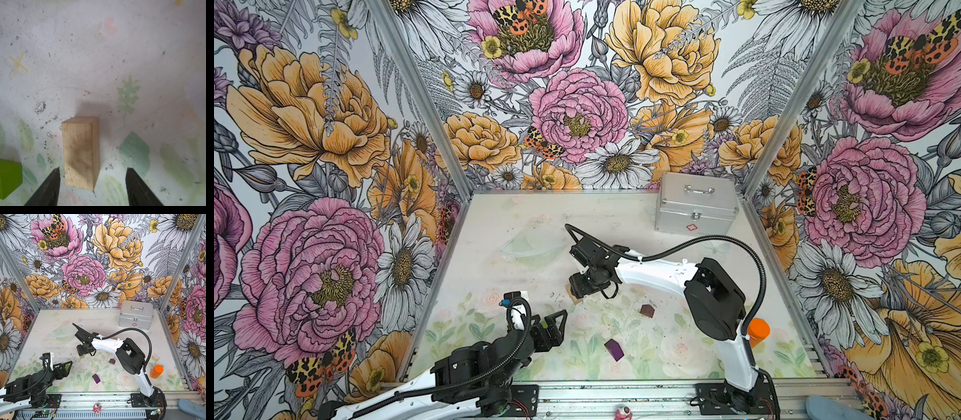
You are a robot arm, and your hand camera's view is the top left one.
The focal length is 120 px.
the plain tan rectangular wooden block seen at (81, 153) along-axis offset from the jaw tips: 0.018 metres
